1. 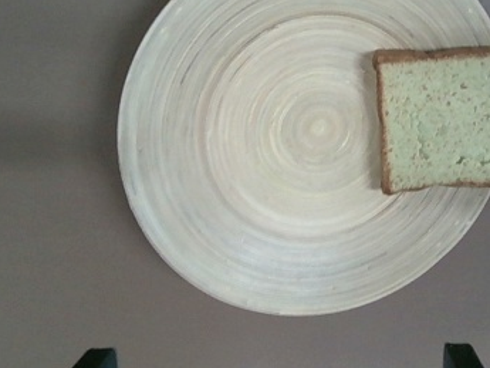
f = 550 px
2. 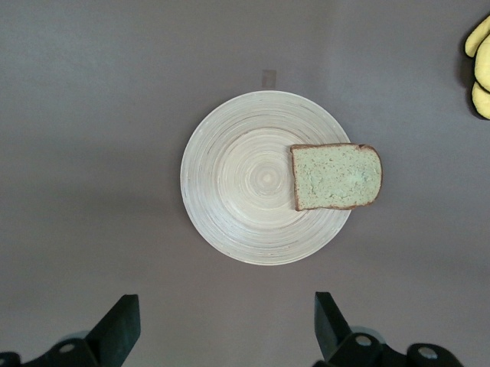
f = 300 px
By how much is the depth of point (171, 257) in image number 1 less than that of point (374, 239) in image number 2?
14 cm

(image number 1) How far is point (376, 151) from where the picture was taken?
about 44 cm

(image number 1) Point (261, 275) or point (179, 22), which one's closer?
point (179, 22)

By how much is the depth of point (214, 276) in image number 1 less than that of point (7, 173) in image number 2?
8 cm

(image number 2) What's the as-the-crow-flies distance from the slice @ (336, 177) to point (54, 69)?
about 50 cm

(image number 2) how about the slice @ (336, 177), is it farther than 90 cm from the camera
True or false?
false

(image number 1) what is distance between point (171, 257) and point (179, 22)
about 17 cm

